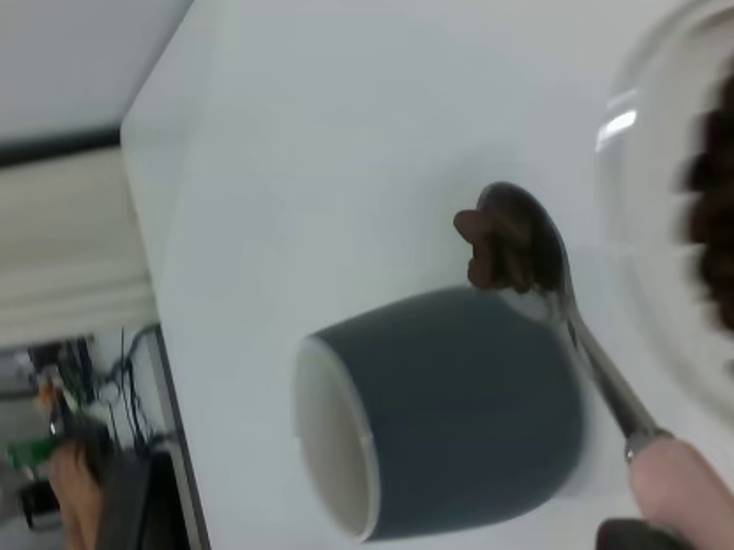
Input: camera distance: the spot at x=544, y=390 less than the spot at x=136, y=353?
[A] Yes
[B] No
Output: [A]
Input: Depth reading at the spot at x=85, y=455?
[A] 1.97 meters
[B] 14.44 meters
[C] 7.44 meters
[D] 3.83 meters
Output: [A]
Input: Quick one: the spot at x=41, y=476 or the spot at x=306, y=247, which is farther out from the camera?
[A] the spot at x=41, y=476
[B] the spot at x=306, y=247
Output: [A]
Input: How far is the spot at x=119, y=358 from me, looking through this camera?
[A] 2.55 meters
[B] 1.60 meters
Output: [B]
Input: Estimate depth: the spot at x=399, y=297.
[A] 0.15 meters
[B] 0.28 meters
[C] 0.51 meters
Output: [C]
Input: Distance of the spot at x=544, y=390 relative to the spot at x=306, y=247?
[A] 0.53 meters
[B] 2.19 meters
[C] 1.07 meters
[D] 0.26 meters
Output: [D]
Input: Straight-line distance, the spot at x=85, y=455 to the spot at x=136, y=353?
[A] 1.76 meters
[B] 1.00 meters
[C] 0.32 meters
[D] 0.56 meters
Output: [D]
